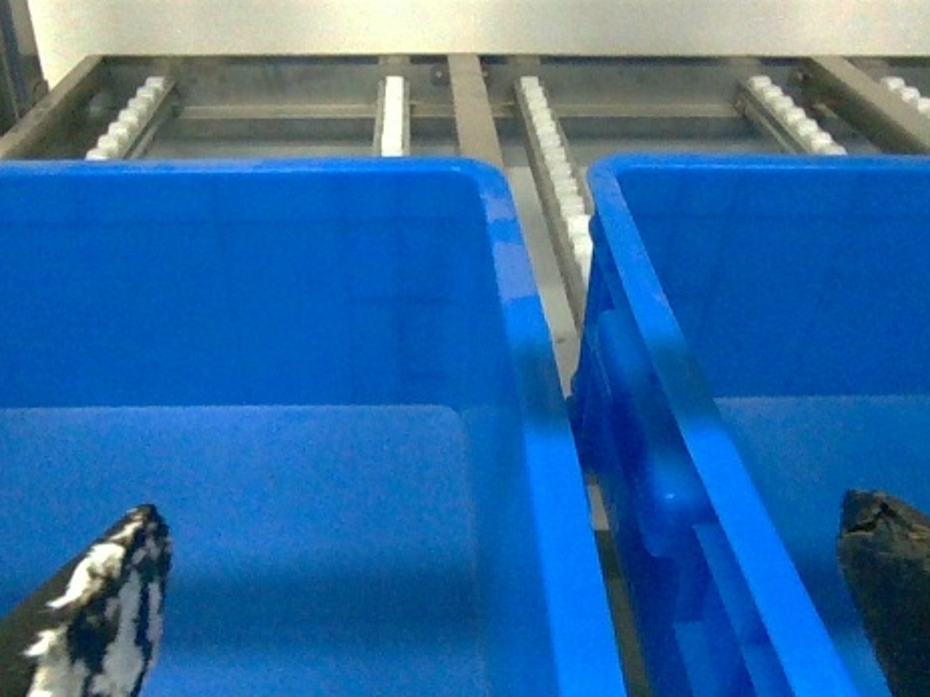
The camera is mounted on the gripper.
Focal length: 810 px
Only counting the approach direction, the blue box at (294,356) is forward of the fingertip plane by 13 inches.
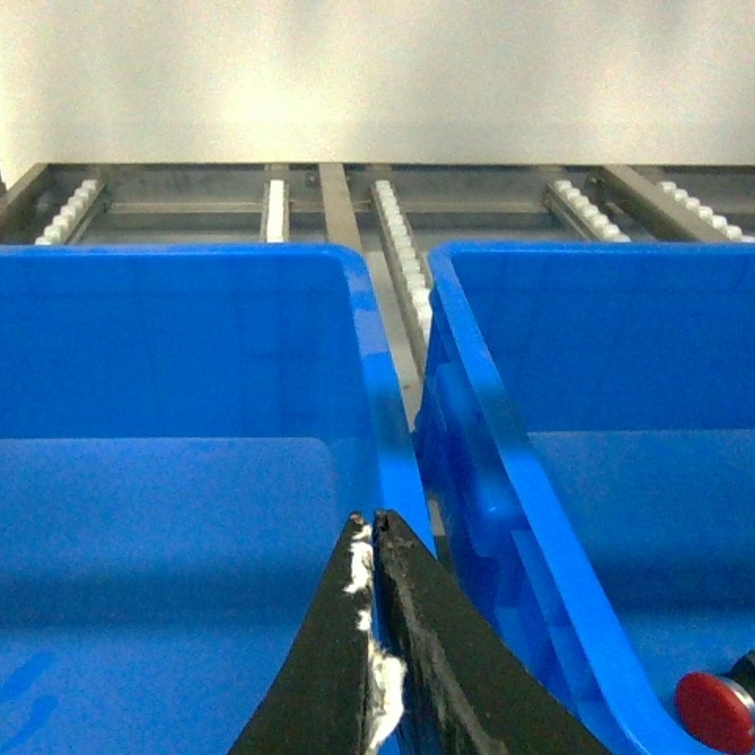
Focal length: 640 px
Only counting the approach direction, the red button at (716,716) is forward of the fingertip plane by 4 inches.
